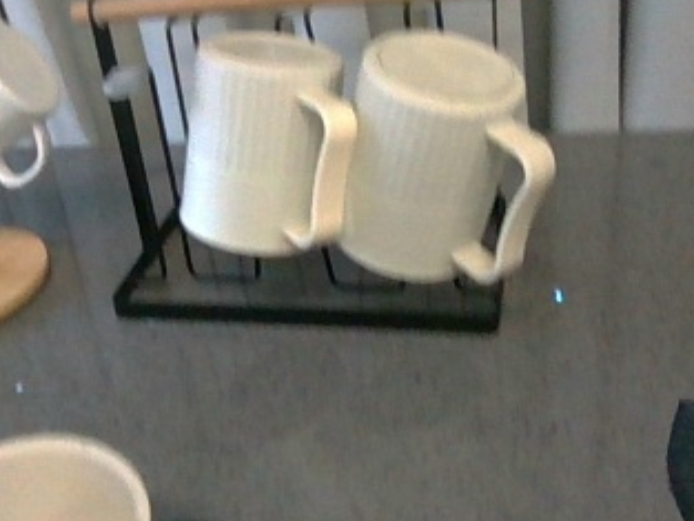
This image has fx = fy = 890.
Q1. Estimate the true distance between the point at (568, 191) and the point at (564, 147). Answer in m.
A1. 0.067 meters

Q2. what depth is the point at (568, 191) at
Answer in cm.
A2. 61.4 centimeters

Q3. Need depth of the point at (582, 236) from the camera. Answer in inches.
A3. 22.2 inches

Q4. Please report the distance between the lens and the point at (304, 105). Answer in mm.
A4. 422 millimeters

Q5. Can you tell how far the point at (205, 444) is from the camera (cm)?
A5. 43.0 centimeters

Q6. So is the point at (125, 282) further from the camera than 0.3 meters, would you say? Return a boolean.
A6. true

